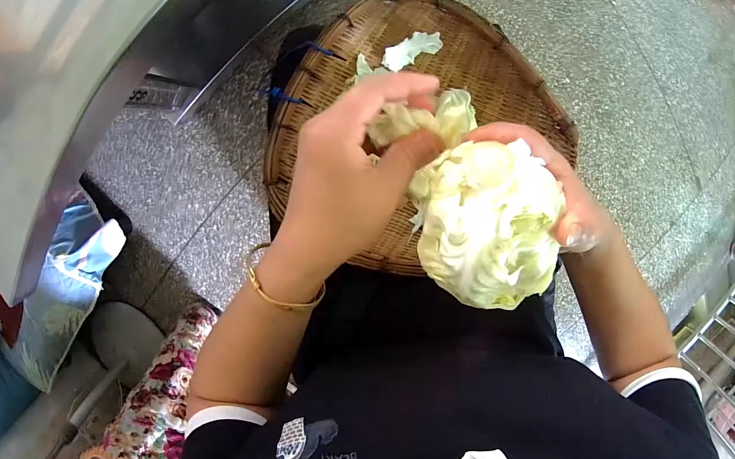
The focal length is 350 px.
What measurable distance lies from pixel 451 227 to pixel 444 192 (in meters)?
0.02

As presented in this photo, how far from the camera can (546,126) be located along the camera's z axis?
13.11 inches

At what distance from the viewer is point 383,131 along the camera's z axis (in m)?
0.22

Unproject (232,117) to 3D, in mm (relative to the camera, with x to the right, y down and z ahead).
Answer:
(-339, -285, 811)

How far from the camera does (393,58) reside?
346 mm

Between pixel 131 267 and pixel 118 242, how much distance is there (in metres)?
0.24

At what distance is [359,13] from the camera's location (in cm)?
32.0

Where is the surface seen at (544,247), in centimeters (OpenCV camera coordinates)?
(10.3, 0.9, 18.7)

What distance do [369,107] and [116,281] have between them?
111.2cm

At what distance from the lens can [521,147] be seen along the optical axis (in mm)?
190

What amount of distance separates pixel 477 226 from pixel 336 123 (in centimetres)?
9.3

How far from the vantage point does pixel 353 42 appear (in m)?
0.34

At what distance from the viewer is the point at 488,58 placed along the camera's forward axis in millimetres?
333

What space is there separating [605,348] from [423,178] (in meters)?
0.26

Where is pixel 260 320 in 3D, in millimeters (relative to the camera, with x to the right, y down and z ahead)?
(-78, 64, 241)

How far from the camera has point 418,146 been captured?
208mm

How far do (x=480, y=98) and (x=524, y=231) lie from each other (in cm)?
23.6

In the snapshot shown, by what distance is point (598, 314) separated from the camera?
0.27m
